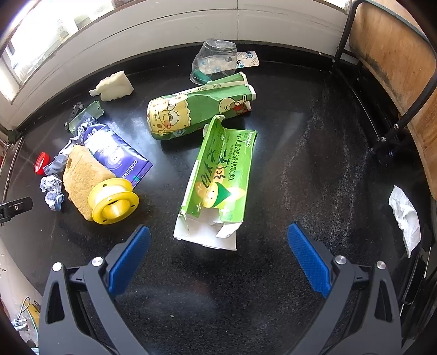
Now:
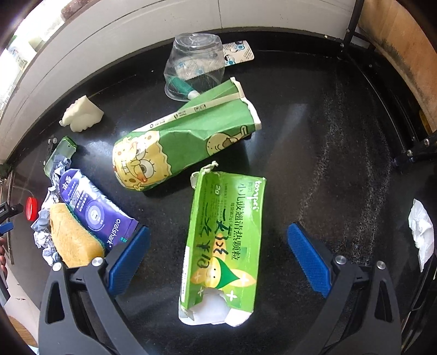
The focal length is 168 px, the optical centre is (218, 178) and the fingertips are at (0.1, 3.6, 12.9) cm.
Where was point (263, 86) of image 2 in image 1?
[263, 86]
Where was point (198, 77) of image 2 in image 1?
[215, 74]
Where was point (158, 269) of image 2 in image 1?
[161, 203]
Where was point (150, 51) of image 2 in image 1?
[180, 49]
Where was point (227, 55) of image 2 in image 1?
[239, 60]
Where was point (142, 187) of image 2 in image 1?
[165, 133]
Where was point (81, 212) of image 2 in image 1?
[101, 154]
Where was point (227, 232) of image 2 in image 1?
[226, 163]
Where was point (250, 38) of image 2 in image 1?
[258, 50]
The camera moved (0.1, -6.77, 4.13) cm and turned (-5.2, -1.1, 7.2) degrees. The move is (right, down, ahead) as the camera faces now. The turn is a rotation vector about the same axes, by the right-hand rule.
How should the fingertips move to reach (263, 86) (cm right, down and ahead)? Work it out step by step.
Match in image 1: (263, 86)
Lens distortion: too large to triangulate
Depth by eye ≈ 17.9 cm
Right of the camera ≈ 5.5 cm
Down from the camera ≈ -11.3 cm
From the fingertips = (right, down, depth) − fingertips = (5.5, -11.3, 17.9) − (0.1, 3.6, 12.9) = (5.4, -14.9, 5.0) cm
Is that point where the fingertips would close? no
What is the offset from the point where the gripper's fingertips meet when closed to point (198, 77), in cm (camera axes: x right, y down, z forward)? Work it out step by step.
Match in image 1: (215, 74)
Lens distortion: too large to triangulate
Depth by eye ≈ 15.4 cm
Right of the camera ≈ -2.1 cm
Down from the camera ≈ -10.7 cm
From the fingertips = (right, down, depth) − fingertips = (-2.1, -10.7, 15.4) − (0.1, 3.6, 12.9) = (-2.2, -14.3, 2.5) cm
Is that point where the fingertips would close? no
